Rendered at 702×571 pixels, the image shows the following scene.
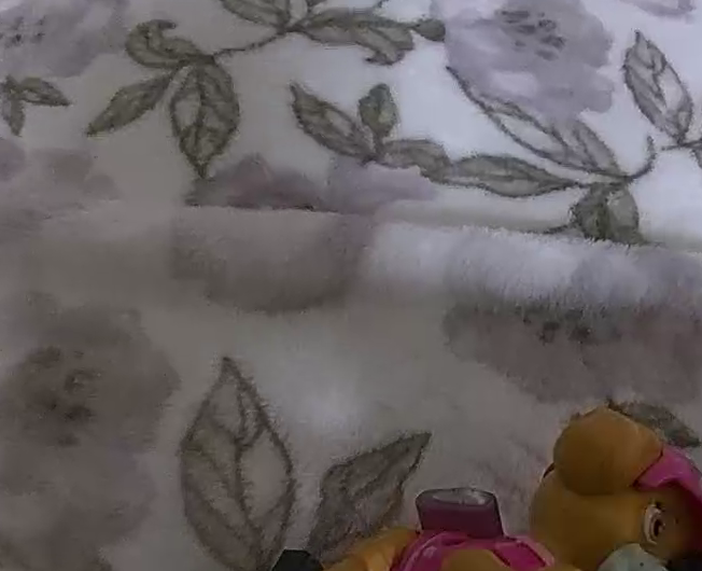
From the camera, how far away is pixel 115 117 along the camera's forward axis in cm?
18.4

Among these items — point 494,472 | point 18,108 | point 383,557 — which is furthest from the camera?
point 18,108

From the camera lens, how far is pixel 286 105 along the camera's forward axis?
0.618ft

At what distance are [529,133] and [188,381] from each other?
12.0cm

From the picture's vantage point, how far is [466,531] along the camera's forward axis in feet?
0.36

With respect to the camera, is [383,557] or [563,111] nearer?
[383,557]

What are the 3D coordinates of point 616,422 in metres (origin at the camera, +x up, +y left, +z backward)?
(-0.024, -0.047, -0.109)

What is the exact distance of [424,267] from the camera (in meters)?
0.16

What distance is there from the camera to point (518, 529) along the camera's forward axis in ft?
0.46

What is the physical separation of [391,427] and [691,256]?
9.1 centimetres

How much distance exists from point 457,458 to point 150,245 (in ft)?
0.30

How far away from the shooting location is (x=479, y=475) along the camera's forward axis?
14.7 centimetres

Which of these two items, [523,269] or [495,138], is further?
[495,138]

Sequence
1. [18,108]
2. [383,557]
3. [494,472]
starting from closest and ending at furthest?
[383,557] < [494,472] < [18,108]

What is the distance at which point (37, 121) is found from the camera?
0.18 meters

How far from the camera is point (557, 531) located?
0.346 feet

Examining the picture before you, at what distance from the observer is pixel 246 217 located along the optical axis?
158mm

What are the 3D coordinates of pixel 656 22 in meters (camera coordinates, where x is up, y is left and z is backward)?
(0.107, -0.111, -0.223)

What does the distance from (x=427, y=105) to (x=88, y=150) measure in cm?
10.0

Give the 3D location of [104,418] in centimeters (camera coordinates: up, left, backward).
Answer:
(-2.9, 5.9, -14.6)

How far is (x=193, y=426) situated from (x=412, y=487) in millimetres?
53

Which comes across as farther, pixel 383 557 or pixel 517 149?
pixel 517 149
